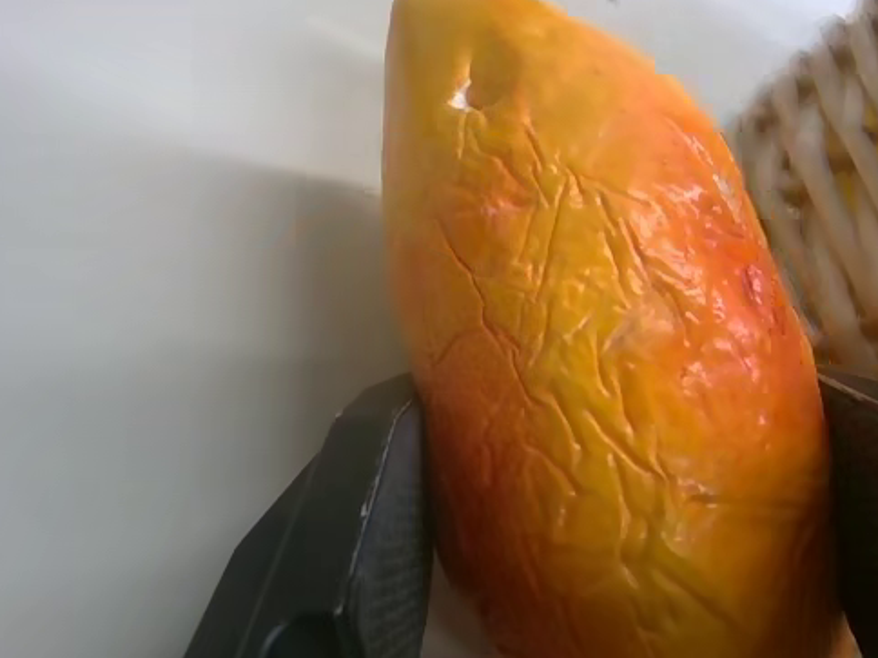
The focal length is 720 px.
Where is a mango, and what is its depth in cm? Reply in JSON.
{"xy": [604, 390], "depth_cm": 6.8}
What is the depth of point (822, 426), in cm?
7.9
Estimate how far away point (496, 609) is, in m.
0.07
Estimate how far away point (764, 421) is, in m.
0.07
